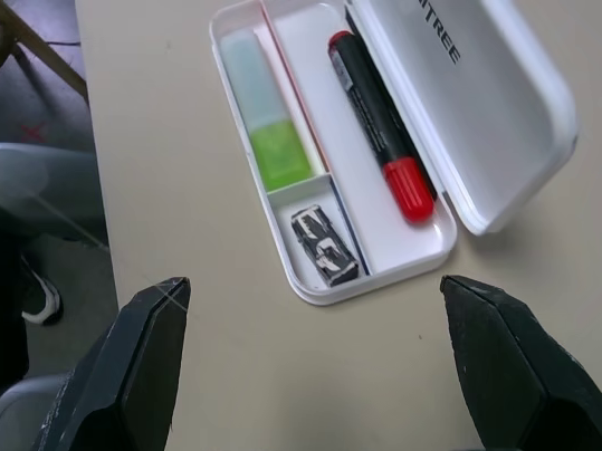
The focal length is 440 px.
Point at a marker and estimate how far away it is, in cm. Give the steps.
Position in the image: (394, 153)
Edges: (365, 134), (393, 121)
Size in the image = sqrt((393 - 365)**2 + (134 - 121)**2) = 31 px
Physical size ~ 1.6 cm
Depth = focal length * physical size / size in the image = 440 * 1.6 / 31 = 22.7 cm
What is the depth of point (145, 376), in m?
0.087
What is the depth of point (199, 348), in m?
0.224
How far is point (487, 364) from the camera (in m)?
0.097
